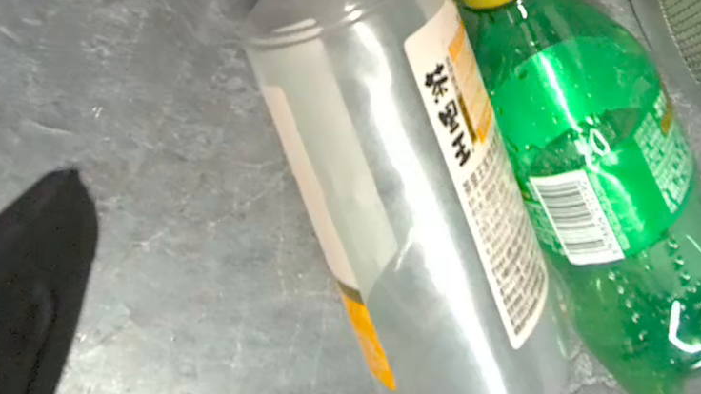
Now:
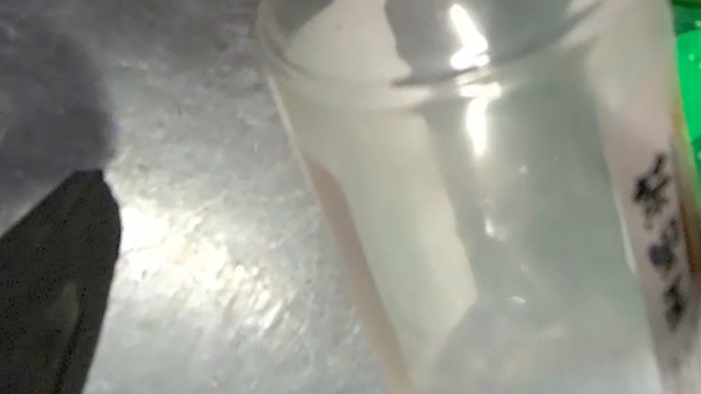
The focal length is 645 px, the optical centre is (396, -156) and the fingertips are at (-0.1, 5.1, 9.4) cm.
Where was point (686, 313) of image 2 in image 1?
[470, 159]
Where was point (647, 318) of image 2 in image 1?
[443, 152]
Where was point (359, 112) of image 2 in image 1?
[289, 43]
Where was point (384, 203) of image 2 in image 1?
[306, 95]
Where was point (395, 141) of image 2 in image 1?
[307, 53]
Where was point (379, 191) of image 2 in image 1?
[303, 89]
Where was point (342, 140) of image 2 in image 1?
[280, 59]
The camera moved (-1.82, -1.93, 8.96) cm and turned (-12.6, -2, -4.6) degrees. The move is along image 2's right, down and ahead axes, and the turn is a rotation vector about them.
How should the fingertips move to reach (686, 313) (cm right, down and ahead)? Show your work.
Same point in image 1: (470, 159)
Lens distortion: small
Corrected for the turn = (470, 159) rotated by (12.6, 2, 4.6) degrees = (468, 4)
Parallax in y = 4 - 313 = -309 px
Pixels from centre = 4 - (-156) = 160 px
Depth = (focal length * move down - pixels from centre * move ahead) / parallax = (645 * (-1.93) - 160 * 8.96) / (-309) = (-1244.85 - 1433.6) / (-309) = -2678.45 / (-309) = 8.7 cm
Right of the camera: about 3.9 cm
Down from the camera: about 5.9 cm
Offset = (right, down, depth) - fingertips = (3.9, 5.9, 8.7) - (-0.1, 5.1, 9.4) = (4.0, 0.8, -0.7) cm
Between the fingers? maybe
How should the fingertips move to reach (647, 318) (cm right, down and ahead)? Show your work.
Same point in image 1: (443, 152)
Lens distortion: small
Corrected for the turn = (443, 152) rotated by (12.6, 2, 4.6) degrees = (444, -4)
Parallax in y = -4 - 318 = -322 px
Pixels from centre = -4 - (-156) = 152 px
Depth = (focal length * move down - pixels from centre * move ahead) / parallax = (645 * (-1.93) - 152 * 8.96) / (-322) = (-1244.85 - 1361.92) / (-322) = -2606.77 / (-322) = 8.1 cm
Right of the camera: about 3.1 cm
Down from the camera: about 5.6 cm
Offset = (right, down, depth) - fingertips = (3.1, 5.6, 8.1) - (-0.1, 5.1, 9.4) = (3.2, 0.5, -1.3) cm
Between the fingers? maybe
